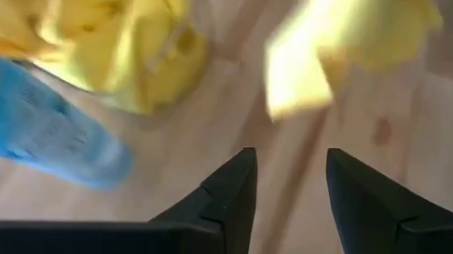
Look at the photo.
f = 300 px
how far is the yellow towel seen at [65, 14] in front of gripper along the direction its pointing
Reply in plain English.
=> The yellow towel seen at [65, 14] lies ahead of the gripper tips, along the gripper axis, by 20.8 centimetres.
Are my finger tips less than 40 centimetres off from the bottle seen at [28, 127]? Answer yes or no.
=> yes
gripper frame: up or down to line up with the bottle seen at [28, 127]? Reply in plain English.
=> For pointing at the bottle seen at [28, 127], the required vertical shift in the gripper frame is down.
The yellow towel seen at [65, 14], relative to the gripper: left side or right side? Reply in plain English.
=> The yellow towel seen at [65, 14] lies to the gripper's left.
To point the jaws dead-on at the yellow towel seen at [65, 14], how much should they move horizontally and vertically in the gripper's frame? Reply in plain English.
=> The alignment correction needed for the yellow towel seen at [65, 14] in the gripper's own frame is 20.7 centimetres left and 4.5 centimetres up.
